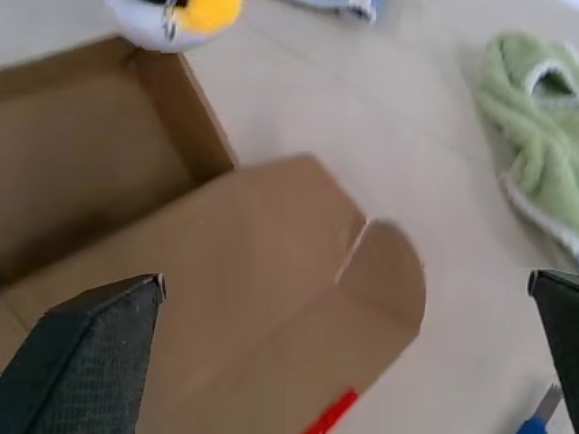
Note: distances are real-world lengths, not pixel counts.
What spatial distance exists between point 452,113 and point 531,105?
0.215ft

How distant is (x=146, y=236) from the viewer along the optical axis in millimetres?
261

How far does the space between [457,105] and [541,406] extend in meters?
0.28

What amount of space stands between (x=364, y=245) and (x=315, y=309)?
48mm

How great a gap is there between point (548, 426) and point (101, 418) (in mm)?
284

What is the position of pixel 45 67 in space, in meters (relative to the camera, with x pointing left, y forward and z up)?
(0.122, 0.280, 0.075)

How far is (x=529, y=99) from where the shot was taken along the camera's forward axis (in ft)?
1.47

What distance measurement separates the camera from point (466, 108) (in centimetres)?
47.2

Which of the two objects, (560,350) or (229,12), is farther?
(229,12)

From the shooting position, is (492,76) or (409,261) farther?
(492,76)

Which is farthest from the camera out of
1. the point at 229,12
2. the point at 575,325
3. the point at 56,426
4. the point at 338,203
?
the point at 338,203

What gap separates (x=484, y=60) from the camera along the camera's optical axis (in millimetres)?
489

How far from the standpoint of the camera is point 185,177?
1.076ft

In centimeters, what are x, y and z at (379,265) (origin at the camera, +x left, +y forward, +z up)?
(-5.1, 29.9, -2.8)

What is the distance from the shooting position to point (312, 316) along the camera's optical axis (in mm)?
285

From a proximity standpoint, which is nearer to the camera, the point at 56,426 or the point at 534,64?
the point at 56,426

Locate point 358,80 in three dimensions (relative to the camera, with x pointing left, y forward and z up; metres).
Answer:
(-0.061, 0.469, 0.118)

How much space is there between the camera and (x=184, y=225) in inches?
10.68

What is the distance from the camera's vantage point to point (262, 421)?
0.791ft

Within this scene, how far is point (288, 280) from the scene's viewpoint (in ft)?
0.94

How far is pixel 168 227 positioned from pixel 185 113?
3.11 inches

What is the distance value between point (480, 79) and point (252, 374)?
35.8 centimetres

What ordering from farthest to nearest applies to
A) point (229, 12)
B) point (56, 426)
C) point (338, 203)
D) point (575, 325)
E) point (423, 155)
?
point (423, 155) > point (338, 203) > point (229, 12) > point (575, 325) > point (56, 426)
